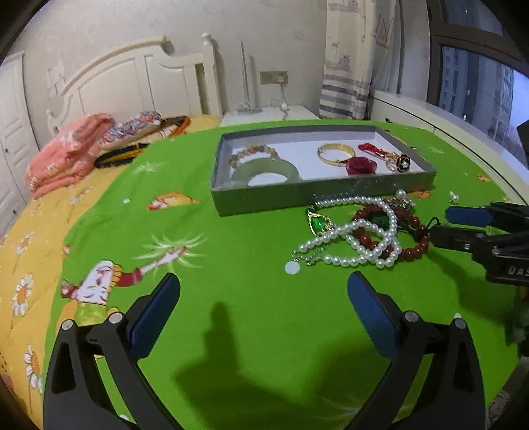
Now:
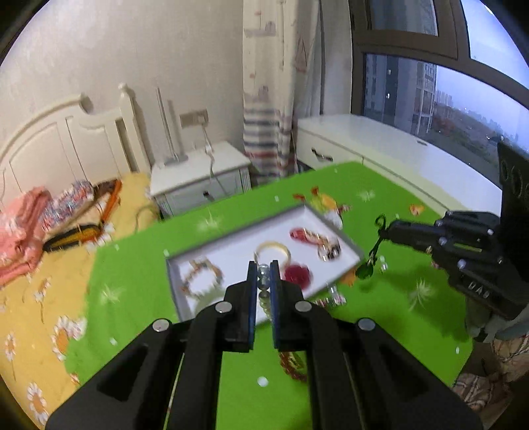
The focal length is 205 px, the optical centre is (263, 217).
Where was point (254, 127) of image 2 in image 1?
[331, 93]
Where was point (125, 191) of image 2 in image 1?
[192, 127]
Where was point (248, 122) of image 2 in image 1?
[326, 87]
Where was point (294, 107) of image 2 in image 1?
[372, 76]
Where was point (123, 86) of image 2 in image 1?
[206, 35]
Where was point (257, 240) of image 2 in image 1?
[323, 142]
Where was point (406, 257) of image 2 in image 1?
[475, 204]
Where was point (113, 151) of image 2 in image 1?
[188, 92]
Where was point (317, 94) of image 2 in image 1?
[396, 72]
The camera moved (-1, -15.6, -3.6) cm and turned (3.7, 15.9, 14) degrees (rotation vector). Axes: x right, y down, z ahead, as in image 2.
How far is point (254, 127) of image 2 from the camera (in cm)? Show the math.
Match in image 1: (331, 93)
Lens distortion: too large to triangulate
Estimated depth ~ 100.2 cm
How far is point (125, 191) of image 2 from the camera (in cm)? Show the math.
Match in image 1: (192, 127)
Lens distortion: too large to triangulate
Estimated depth ~ 90.4 cm
